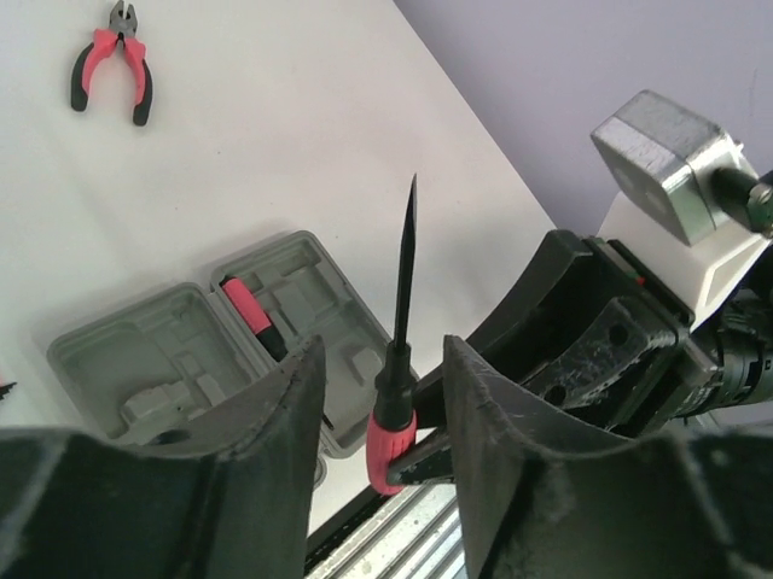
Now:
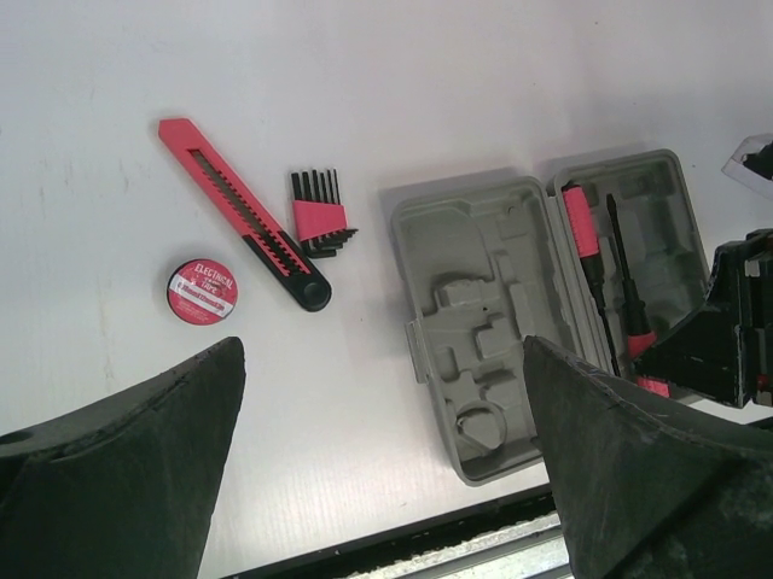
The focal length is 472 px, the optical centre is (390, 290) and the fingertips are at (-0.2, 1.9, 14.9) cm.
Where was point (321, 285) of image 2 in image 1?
out of view
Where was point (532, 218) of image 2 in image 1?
[204, 316]
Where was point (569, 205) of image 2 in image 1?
[231, 295]
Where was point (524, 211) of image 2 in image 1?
[195, 312]
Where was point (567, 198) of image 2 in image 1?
[227, 290]
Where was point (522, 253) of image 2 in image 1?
[205, 348]
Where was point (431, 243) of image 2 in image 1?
[106, 368]
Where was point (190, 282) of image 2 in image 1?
out of view
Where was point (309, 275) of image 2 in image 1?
out of view
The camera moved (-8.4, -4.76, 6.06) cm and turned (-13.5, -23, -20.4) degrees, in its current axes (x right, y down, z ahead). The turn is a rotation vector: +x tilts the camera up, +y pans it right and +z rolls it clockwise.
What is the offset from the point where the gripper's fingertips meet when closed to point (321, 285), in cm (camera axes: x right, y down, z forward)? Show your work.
Match in image 1: out of view, so can't triangulate
Estimated depth ≈ 31.2 cm
Right of the camera = (x - centre x) × depth / focal length = (321 - 390) × 31.2 / 472 = -4.6 cm
Down from the camera = (y - centre y) × depth / focal length = (285 - 290) × 31.2 / 472 = -0.3 cm
Offset = (right, down, depth) - fingertips = (-4.6, -0.3, 31.2) - (-0.2, 1.9, 14.9) = (-4.4, -2.2, 16.3) cm
Between the fingers? no
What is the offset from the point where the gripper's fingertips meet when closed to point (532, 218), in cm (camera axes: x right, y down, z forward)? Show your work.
Match in image 1: (204, 316)
Lens distortion: small
Without the rotation = (204, 316) rotated by (13.5, 23, 20.4) degrees = (419, 176)
Parallax in x = 419 - 532 = -113 px
Pixels from centre = 419 - 390 = 29 px
Depth = (focal length × move right - pixels from centre × move ahead) / parallax = (472 × (-8.4) - 29 × 6.06) / (-113) = (-3964.8 - 175.74) / (-113) = -4140.54 / (-113) = 36.6 cm
Right of the camera = (x - centre x) × depth / focal length = (532 - 390) × 36.6 / 472 = 11.0 cm
Down from the camera = (y - centre y) × depth / focal length = (218 - 290) × 36.6 / 472 = -5.6 cm
Offset = (right, down, depth) - fingertips = (11.0, -5.6, 36.6) - (-0.2, 1.9, 14.9) = (11.2, -7.5, 21.7) cm
Between the fingers? no
